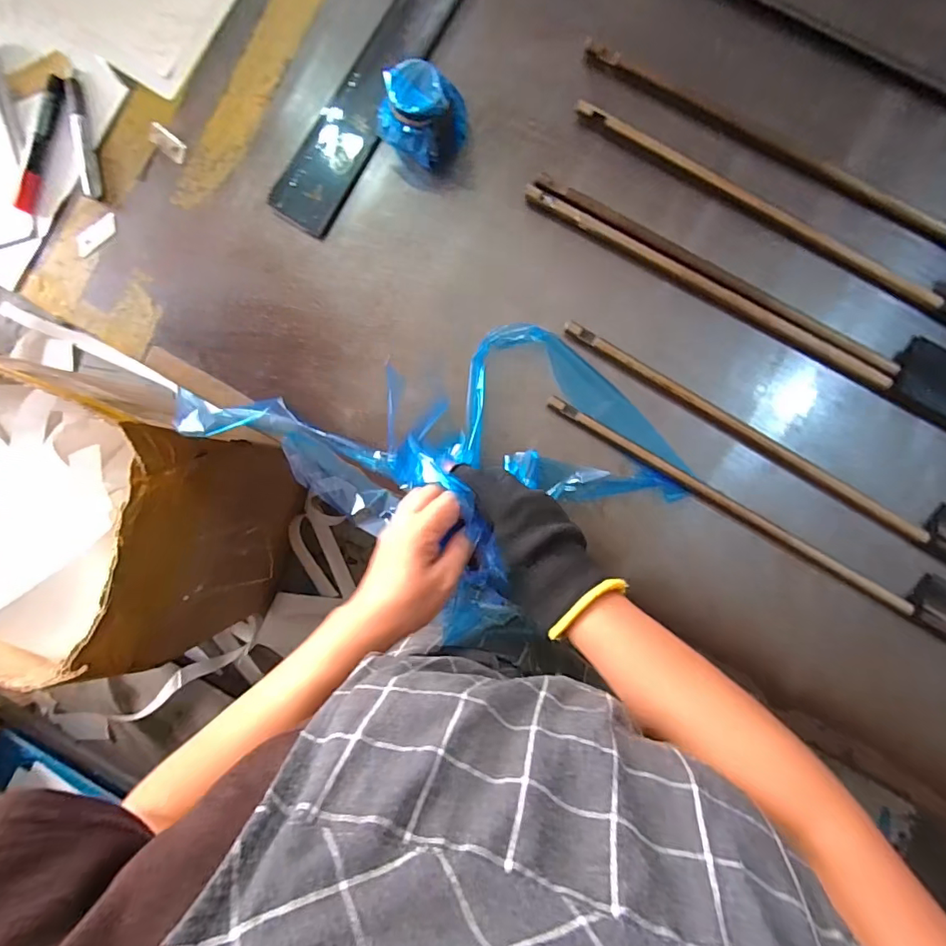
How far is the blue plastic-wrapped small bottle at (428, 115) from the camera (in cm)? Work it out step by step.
Endpoints: (422, 59), (422, 170)
Physical size ≈ 10.4 cm
Apparent size = 170 − 59 = 111 px
Focal length ≈ 490 px
Distance = focal length × physical size / apparent size = 490 × 10.4 / 111 = 45.9 cm
